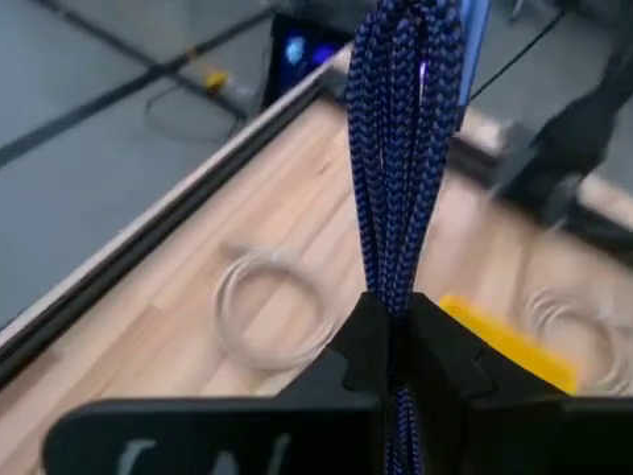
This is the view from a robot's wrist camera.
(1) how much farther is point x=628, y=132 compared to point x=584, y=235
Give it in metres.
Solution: approx. 1.98 m
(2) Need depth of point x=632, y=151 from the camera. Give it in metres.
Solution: approx. 2.46 m
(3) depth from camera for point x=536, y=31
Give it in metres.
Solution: approx. 3.34 m
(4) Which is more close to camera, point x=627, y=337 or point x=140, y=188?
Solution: point x=627, y=337
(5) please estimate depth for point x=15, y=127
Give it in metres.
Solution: approx. 1.65 m
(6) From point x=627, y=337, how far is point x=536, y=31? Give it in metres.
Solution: approx. 3.65 m
